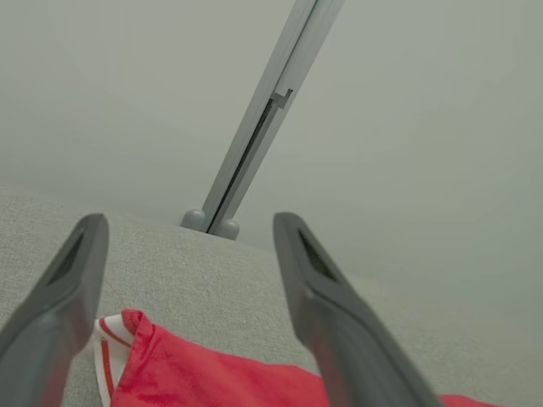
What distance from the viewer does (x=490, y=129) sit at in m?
0.866

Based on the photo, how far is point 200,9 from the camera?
1.994ft

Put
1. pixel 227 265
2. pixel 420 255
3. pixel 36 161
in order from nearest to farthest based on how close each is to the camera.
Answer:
pixel 227 265
pixel 36 161
pixel 420 255

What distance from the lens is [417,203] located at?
0.910 metres

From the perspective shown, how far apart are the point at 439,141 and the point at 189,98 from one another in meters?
0.484

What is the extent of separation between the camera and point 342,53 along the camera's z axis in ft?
2.321

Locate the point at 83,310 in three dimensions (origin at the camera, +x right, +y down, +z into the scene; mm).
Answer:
(-36, 21, 76)

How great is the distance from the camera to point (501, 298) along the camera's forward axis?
1.135 metres

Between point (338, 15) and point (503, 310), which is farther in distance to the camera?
point (503, 310)

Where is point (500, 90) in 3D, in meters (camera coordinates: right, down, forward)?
(0.411, -0.207, 0.828)

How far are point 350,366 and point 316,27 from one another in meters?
0.678

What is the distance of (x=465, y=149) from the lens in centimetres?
87.3

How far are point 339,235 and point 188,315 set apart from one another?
2.077 ft

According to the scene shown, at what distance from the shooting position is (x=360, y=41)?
2.316ft

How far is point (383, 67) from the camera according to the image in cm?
74.0

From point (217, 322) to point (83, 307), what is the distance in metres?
0.237

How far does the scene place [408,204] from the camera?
2.962 feet

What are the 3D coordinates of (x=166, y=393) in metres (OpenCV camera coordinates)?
(-0.050, 0.091, 0.195)

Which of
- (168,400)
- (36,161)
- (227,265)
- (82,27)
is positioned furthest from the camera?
(36,161)

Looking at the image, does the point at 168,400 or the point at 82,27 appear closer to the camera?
the point at 168,400

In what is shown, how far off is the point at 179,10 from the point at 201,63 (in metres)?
0.085

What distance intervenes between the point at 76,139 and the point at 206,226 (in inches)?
11.44
